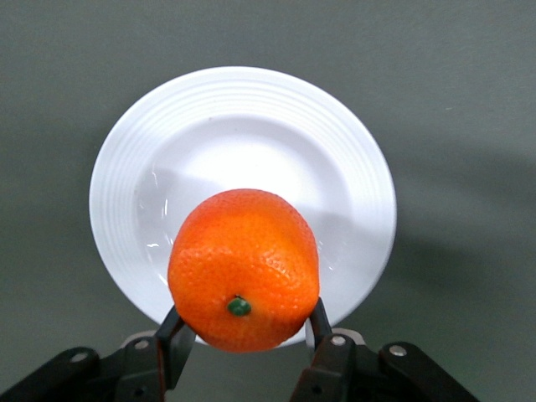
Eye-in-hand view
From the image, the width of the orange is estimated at 6.1 cm.
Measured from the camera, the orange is 12.2 cm away.
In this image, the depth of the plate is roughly 22.6 cm.
